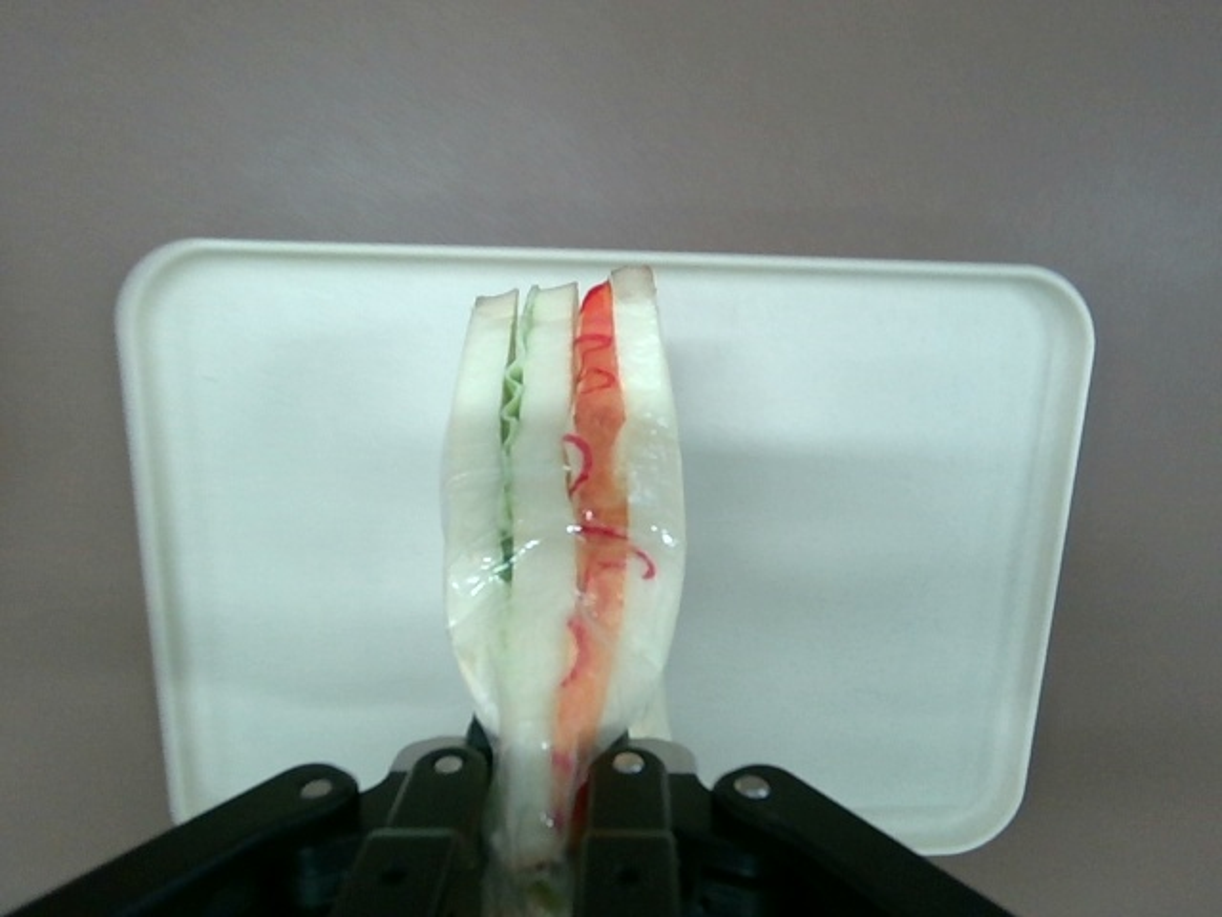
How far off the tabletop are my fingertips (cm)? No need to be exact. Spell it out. fifteen centimetres
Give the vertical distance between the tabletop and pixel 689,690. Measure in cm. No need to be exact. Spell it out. zero centimetres
